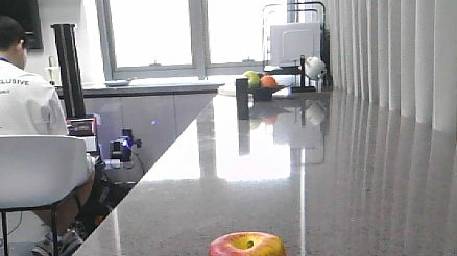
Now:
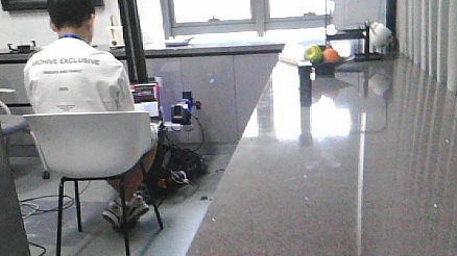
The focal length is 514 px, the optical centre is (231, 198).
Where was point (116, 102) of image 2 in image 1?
[47, 125]
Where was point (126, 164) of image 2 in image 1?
[58, 193]
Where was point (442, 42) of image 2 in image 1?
[373, 64]
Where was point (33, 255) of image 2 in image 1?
out of view
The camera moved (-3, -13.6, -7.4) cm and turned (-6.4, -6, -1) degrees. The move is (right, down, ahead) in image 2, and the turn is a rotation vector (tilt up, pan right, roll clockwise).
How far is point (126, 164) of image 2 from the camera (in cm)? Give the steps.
Same point in image 1: (58, 193)
Lens distortion: small
Corrected for the turn = (58, 193) rotated by (6.4, 6, 1) degrees = (116, 134)
Disparity in y = 134 − 164 = -30 px
Pixels from centre = 134 − 198 = -64 px
Depth = (focal length × move down − pixels from centre × move ahead) / disparity = (514 × (-13.6) − (-64) × (-7.4)) / (-30) = (-6990.4 − 473.6) / (-30) = -7464 / (-30) = 248.8 cm
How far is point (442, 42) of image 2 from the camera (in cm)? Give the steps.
Same point in image 1: (373, 64)
Lens distortion: small
Corrected for the turn = (373, 64) rotated by (6.4, 6, 1) degrees = (443, -2)
Disparity in y = -2 − 42 = -44 px
Pixels from centre = -2 − 198 = -200 px
Depth = (focal length × move down − pixels from centre × move ahead) / disparity = (514 × (-13.6) − (-200) × (-7.4)) / (-44) = (-6990.4 − 1480) / (-44) = -8470.4 / (-44) = 192.5 cm
